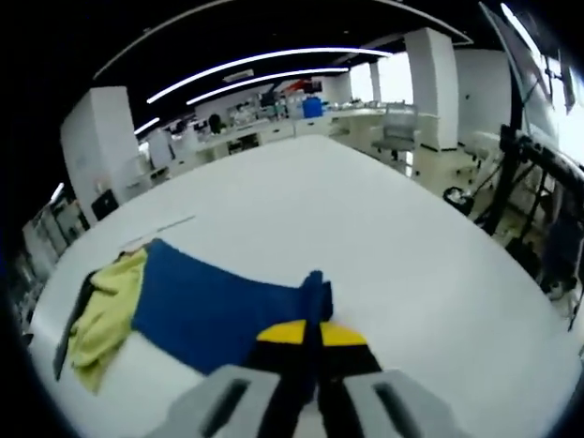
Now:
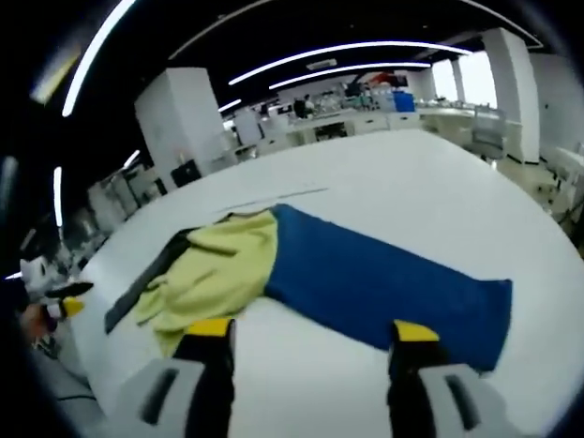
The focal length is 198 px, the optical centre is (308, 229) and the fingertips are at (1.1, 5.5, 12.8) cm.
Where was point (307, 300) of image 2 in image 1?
[158, 333]
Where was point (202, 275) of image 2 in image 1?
[94, 317]
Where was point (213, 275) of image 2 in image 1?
[102, 316]
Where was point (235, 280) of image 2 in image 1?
[113, 320]
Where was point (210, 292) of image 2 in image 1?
[99, 330]
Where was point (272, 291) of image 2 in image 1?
[137, 326]
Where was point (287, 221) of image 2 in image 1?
[153, 258]
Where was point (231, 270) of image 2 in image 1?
[112, 310]
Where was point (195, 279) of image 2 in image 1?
[91, 321]
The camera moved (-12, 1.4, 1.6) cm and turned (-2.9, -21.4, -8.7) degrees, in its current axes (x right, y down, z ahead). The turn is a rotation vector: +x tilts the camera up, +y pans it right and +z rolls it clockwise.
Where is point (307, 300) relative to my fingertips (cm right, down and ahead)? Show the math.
Match in image 1: (158, 333)
Lens distortion: too large to triangulate
Estimated depth ≈ 19.7 cm
Right of the camera ≈ -0.1 cm
Down from the camera ≈ 7.4 cm
Offset = (right, down, depth) − fingertips = (-0.1, 7.4, 19.7) − (1.1, 5.5, 12.8) = (-1.2, 1.9, 6.9) cm
Between the fingers? no
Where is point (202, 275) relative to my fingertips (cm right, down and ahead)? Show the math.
Match in image 1: (94, 317)
Lens distortion: too large to triangulate
Estimated depth ≈ 23.3 cm
Right of the camera ≈ -14.3 cm
Down from the camera ≈ 6.1 cm
Offset = (right, down, depth) − fingertips = (-14.3, 6.1, 23.3) − (1.1, 5.5, 12.8) = (-15.4, 0.6, 10.5) cm
Between the fingers? no
